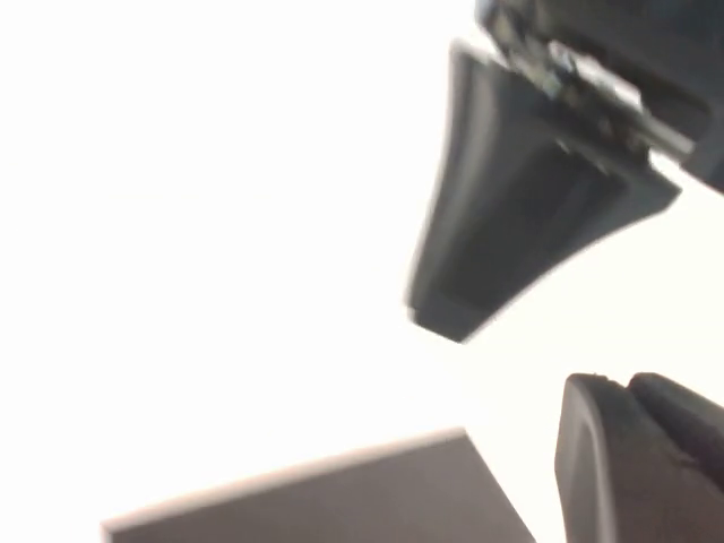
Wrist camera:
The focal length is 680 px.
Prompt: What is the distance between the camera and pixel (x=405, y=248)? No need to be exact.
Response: 45 centimetres

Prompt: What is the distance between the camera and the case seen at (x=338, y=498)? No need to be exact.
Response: 32 centimetres

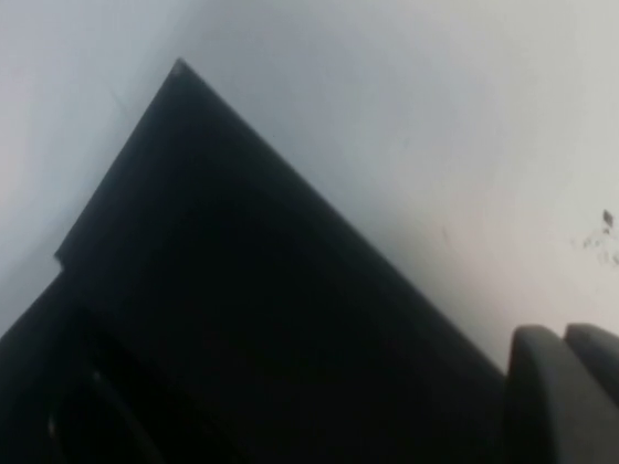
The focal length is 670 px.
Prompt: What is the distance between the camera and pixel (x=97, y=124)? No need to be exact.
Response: 22 centimetres

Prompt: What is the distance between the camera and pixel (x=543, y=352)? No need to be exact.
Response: 10 centimetres

